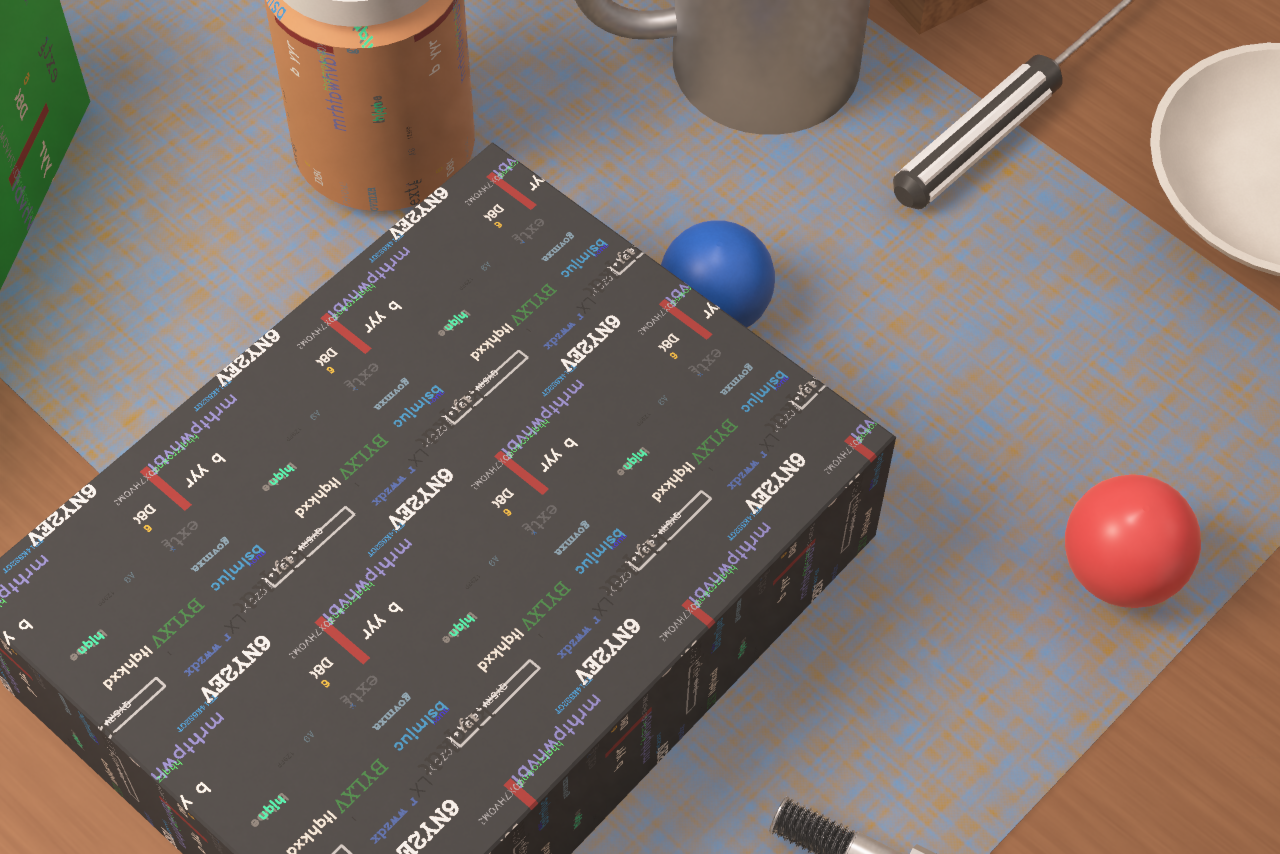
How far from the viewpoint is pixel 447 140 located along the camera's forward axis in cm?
73.9

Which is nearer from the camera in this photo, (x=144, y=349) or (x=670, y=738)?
(x=670, y=738)

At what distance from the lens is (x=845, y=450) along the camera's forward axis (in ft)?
2.110

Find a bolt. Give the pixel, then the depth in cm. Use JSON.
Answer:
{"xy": [825, 833], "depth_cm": 63.2}

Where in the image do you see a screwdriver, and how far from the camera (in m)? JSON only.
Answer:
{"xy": [987, 123], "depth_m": 0.764}

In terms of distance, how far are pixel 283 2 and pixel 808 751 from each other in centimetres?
27.6

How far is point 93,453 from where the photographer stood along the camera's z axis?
2.328 feet

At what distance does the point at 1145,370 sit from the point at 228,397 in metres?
0.293

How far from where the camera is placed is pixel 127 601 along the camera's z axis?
615mm

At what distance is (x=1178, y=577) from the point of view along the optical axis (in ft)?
2.169

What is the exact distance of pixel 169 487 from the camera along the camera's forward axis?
2.080ft

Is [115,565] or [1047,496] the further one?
[1047,496]

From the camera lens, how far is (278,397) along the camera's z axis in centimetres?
65.0

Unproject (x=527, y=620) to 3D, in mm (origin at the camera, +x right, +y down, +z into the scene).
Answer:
(-31, 53, 614)

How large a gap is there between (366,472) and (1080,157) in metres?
0.288

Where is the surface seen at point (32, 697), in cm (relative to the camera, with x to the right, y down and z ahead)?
(-17.3, 7.7, 64.2)

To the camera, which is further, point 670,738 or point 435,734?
point 670,738

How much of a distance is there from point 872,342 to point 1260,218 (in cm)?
14.1

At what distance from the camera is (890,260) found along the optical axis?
0.752 m
